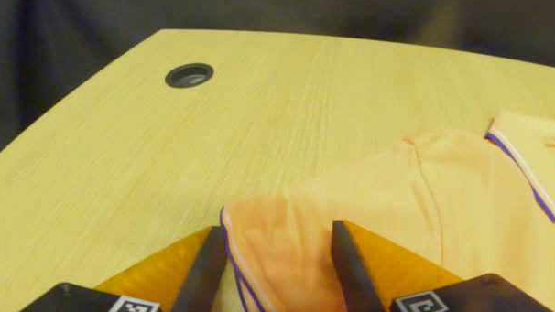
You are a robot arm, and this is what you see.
depth order the wooden table @ (129, 166) vs the spot at pixel (145, 268) - farther: The wooden table @ (129, 166).
depth order the orange polo shirt @ (477, 212) vs the spot at pixel (450, 164) - farther: The spot at pixel (450, 164).
depth order the spot at pixel (250, 222) vs the spot at pixel (389, 91) - farther: The spot at pixel (389, 91).
depth order the spot at pixel (280, 303) vs the spot at pixel (420, 278) - farther: The spot at pixel (280, 303).
the wooden table @ (129, 166) to the orange polo shirt @ (477, 212) dist: 10.0 in.
lens-to-spot at pixel (222, 278) distance: 5.7 in.
d(the spot at pixel (250, 222), the spot at pixel (222, 278)): 1.7 in.
